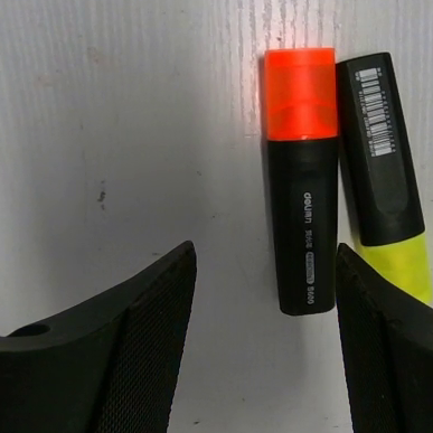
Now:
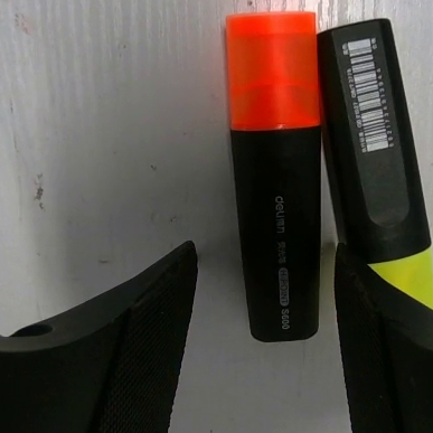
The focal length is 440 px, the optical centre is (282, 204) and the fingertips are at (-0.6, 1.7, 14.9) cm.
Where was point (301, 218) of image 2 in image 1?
[324, 211]
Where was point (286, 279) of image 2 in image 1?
[312, 261]
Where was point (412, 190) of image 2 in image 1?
[410, 186]
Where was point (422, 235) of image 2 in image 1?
[418, 222]
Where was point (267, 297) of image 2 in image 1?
[295, 277]
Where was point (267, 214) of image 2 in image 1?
[297, 208]
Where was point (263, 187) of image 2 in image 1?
[294, 186]
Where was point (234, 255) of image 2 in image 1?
[267, 243]
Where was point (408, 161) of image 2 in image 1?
[407, 163]
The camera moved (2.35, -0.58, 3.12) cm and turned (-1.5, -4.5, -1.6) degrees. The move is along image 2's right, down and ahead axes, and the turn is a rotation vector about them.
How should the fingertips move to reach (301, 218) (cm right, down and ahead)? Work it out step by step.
Same point in image 1: (324, 211)
Lens distortion: small
With the camera's turn undone = (324, 211) rotated by (1.5, 4.5, 1.6) degrees = (359, 201)
Shift in x = 359 − 301 = 58 px
Pixels from centre = 359 − 282 = 77 px
Depth = (focal length × move right − pixels from centre × move ahead) / shift = (440 × 2.35 − 77 × 3.12) / 58 = (1034 − 240.24) / 58 = 793.76 / 58 = 13.7 cm
Right of the camera = (x − centre x) × depth / focal length = (301 − 282) × 13.7 / 440 = 0.6 cm
Down from the camera = (y − centre y) × depth / focal length = (218 − 204) × 13.7 / 440 = 0.4 cm
From the fingertips = (right, down, depth) − fingertips = (0.6, 0.4, 13.7) − (-0.6, 1.7, 14.9) = (1.2, -1.3, -1.2) cm
Between the fingers? no
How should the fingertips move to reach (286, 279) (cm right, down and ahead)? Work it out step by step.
Same point in image 1: (312, 261)
Lens distortion: small
With the camera's turn undone = (312, 261) rotated by (1.5, 4.5, 1.6) degrees = (345, 251)
Shift in x = 345 − 286 = 59 px
Pixels from centre = 345 − 282 = 63 px
Depth = (focal length × move right − pixels from centre × move ahead) / shift = (440 × 2.35 − 63 × 3.12) / 59 = (1034 − 196.56) / 59 = 837.44 / 59 = 14.2 cm
Right of the camera = (x − centre x) × depth / focal length = (286 − 282) × 14.2 / 440 = 0.1 cm
Down from the camera = (y − centre y) × depth / focal length = (279 − 204) × 14.2 / 440 = 2.4 cm
From the fingertips = (right, down, depth) − fingertips = (0.1, 2.4, 14.2) − (-0.6, 1.7, 14.9) = (0.7, 0.7, -0.7) cm
Between the fingers? yes
